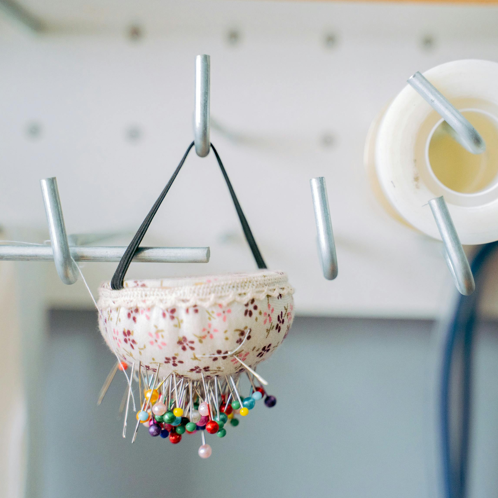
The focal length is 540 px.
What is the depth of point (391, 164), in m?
0.168
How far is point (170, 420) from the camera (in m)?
0.156
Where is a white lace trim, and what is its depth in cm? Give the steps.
Pixel: (194, 291)
Edges: (98, 297), (294, 288)
Size in pixels = sqrt((294 - 98)^2 + (297 - 288)^2) = 196 px
Physical size: about 5.5 cm
Depth = focal length * physical size / size in pixels = 540 * 5.5 / 196 = 15.2 cm
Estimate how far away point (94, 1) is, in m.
0.222
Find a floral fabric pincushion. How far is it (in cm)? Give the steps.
Pixel: (197, 321)
Edges: (100, 328), (292, 313)
Size in pixels = sqrt((292 - 100)^2 + (328 - 313)^2) = 193 px
Physical size: about 5.4 cm
Depth = focal length * physical size / size in pixels = 540 * 5.4 / 193 = 15.1 cm
